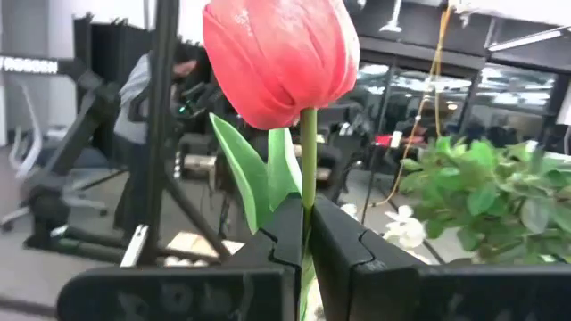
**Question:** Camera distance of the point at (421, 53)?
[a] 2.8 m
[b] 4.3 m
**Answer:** [b] 4.3 m

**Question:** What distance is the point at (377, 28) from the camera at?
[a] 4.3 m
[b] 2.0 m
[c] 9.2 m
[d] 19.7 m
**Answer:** [a] 4.3 m

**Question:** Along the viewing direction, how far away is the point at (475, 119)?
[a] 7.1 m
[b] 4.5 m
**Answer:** [b] 4.5 m

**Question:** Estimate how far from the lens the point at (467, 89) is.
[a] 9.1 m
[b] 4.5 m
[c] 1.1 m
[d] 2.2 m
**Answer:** [b] 4.5 m

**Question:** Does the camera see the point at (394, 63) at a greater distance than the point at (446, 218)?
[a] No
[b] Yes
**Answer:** [b] Yes

